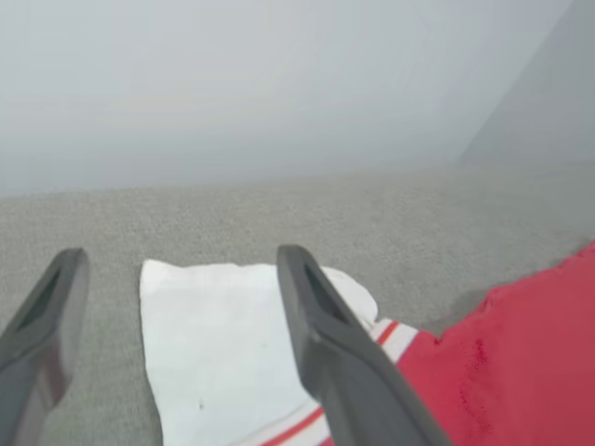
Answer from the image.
**Could you estimate how far point (x=152, y=215) is from the camera? Tell me briefly.**
Maybe 33.5 cm.

**Say which is more distant from the camera: point (x=305, y=15) or point (x=101, y=40). Answer in a sentence.**
It would be point (x=305, y=15).

**Are the camera and point (x=417, y=193) less than 70 cm apart?**
Yes

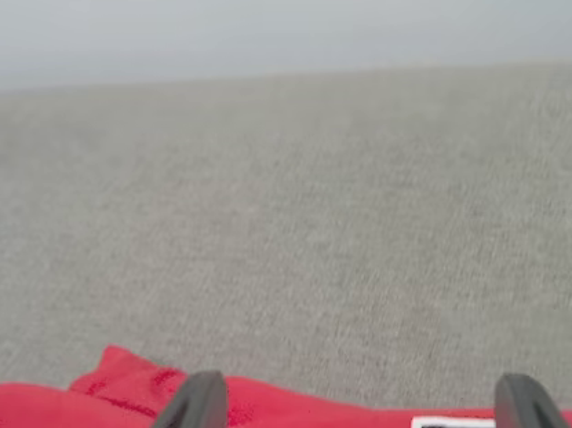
**Could you estimate how far point (x=119, y=329) is from the camera? Tell me briefly.**
Maybe 28.3 cm.

**Say which is more distant from the camera: point (x=149, y=171) or point (x=423, y=350). Answer in a sentence.**
It would be point (x=149, y=171).

**Are the camera and point (x=319, y=194) less than 16 cm apart?**
No

